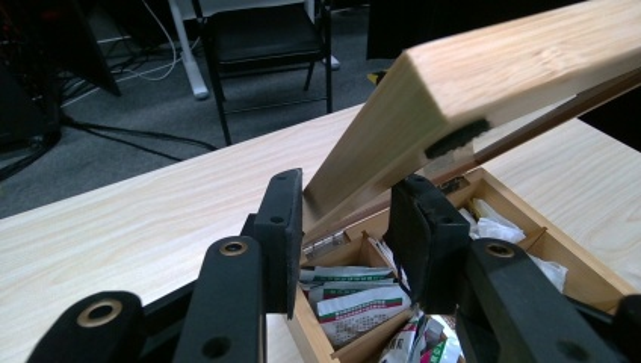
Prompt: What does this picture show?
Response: A black gripper is at the raised lid of a wooden box with compartments holding small packets, on a light wood table with a black chair behind it.

Prompt: How far from the camera would you say the surface at column 245, row 121 is in mm?
Response: 1529

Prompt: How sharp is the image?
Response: Fairly clear, but slightly soft.

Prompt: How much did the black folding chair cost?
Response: The photo doesn't show what the chair cost, so I can't tell.

